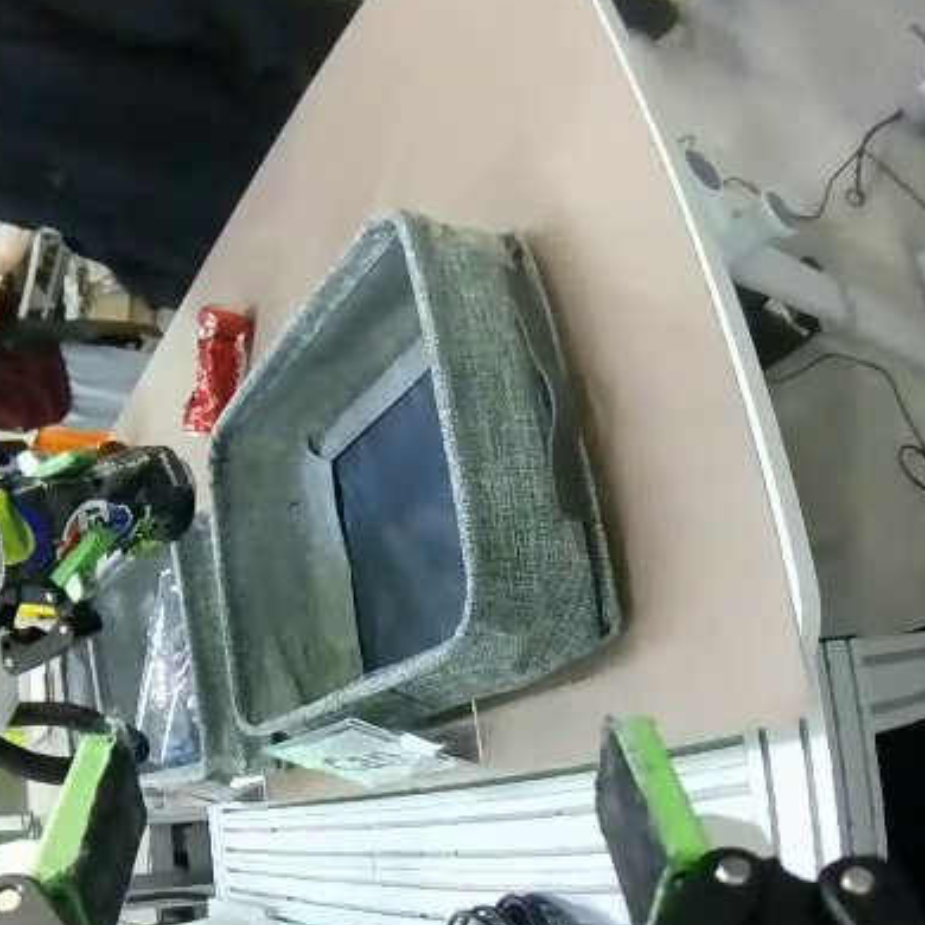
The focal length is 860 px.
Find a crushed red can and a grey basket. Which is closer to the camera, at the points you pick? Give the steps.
Crushed red can: pixel (226, 330), depth ~ 78.5 cm
Grey basket: pixel (420, 300), depth ~ 36.6 cm
Comparison: 36.6 < 78.5
Closer: grey basket
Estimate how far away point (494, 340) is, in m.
0.376
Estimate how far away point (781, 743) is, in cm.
42.0
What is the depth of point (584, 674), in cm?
38.7
